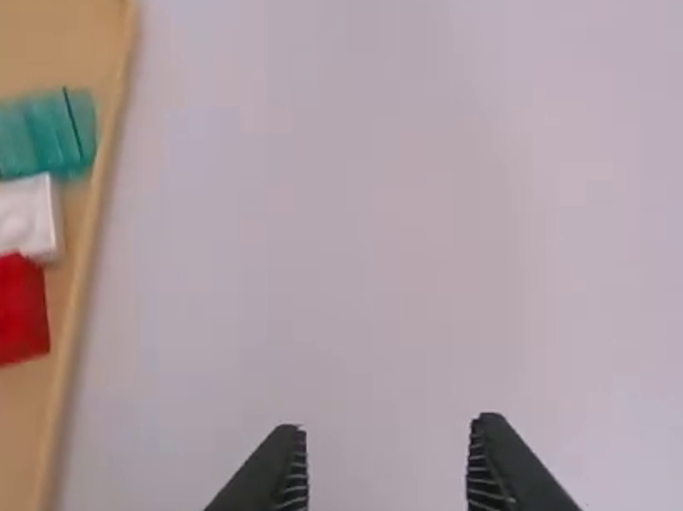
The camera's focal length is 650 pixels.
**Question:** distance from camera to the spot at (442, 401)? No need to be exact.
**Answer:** Approx. 0.22 m.

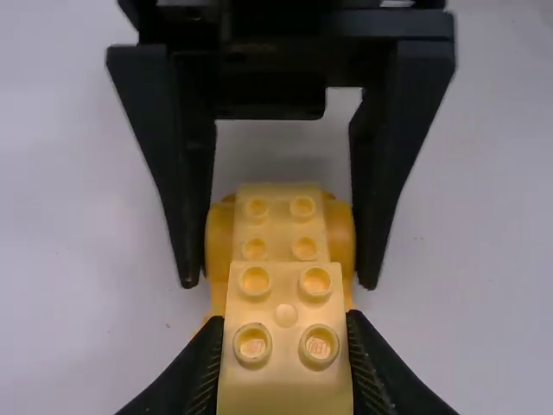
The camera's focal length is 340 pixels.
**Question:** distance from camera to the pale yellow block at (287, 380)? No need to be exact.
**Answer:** Approx. 0.08 m.

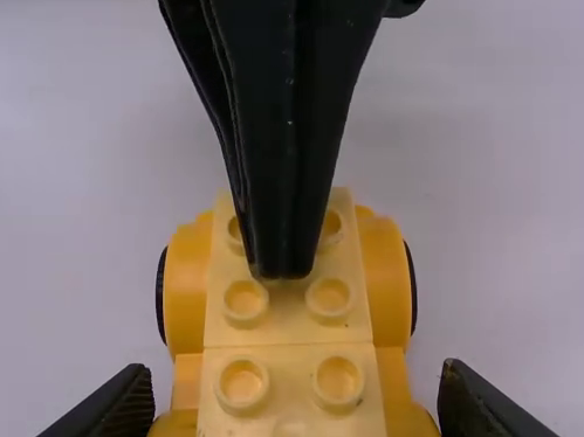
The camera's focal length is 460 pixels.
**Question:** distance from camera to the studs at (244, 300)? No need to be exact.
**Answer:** Approx. 0.09 m.

